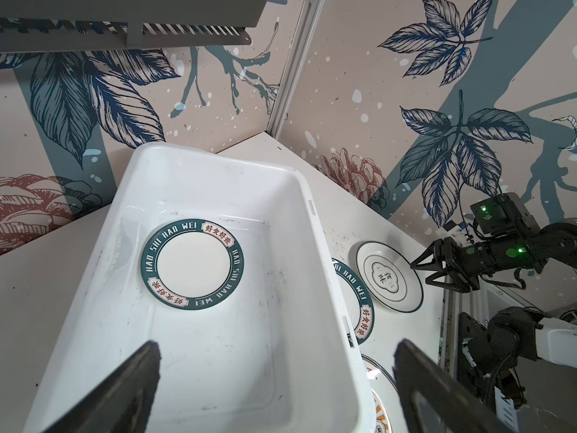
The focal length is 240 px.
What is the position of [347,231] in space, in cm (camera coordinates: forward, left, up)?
(68.1, -16.0, -3.8)

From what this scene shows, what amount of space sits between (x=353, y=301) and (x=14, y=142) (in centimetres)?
62.6

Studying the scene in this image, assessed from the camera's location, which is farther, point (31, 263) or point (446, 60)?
point (446, 60)

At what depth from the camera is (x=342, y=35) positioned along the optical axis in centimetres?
66.1

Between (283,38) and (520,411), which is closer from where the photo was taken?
(520,411)

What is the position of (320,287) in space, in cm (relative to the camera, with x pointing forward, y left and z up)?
(37.1, -4.7, -9.9)

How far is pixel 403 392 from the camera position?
9.2cm

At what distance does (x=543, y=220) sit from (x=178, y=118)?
35.56 inches

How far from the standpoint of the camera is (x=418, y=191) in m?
0.754

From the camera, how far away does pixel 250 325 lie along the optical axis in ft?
1.399

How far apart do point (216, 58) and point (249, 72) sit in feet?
0.431

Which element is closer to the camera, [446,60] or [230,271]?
[230,271]

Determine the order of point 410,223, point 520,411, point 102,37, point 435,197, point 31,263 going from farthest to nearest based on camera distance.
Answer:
1. point 410,223
2. point 435,197
3. point 520,411
4. point 31,263
5. point 102,37

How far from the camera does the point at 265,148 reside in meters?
0.800

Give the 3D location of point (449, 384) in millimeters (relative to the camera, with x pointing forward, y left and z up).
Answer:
(74, -46, -45)

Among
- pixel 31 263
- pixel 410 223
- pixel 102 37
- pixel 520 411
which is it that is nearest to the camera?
pixel 102 37

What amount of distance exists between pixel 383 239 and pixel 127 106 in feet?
2.223

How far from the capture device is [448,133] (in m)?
0.642

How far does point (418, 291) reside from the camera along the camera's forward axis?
2.076 feet

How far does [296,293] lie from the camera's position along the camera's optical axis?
430 mm

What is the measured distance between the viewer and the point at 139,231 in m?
0.423

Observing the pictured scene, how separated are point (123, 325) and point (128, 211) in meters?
0.158

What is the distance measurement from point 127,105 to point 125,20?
0.262m
